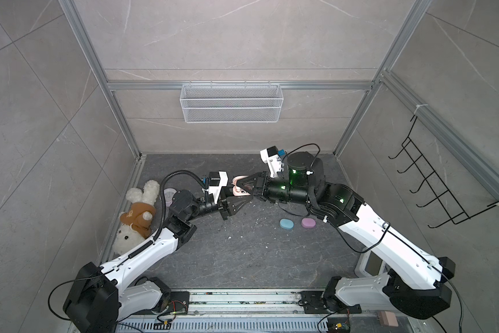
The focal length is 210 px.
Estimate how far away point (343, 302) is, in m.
0.626
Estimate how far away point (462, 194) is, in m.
0.615
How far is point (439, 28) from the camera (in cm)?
67.2
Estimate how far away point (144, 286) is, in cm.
60.3
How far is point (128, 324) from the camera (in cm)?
71.1
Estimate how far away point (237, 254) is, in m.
0.862
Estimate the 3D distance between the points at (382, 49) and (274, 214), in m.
0.812
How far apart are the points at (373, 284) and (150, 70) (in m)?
1.067
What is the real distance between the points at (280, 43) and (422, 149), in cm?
64.3
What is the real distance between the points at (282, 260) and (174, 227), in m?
0.500
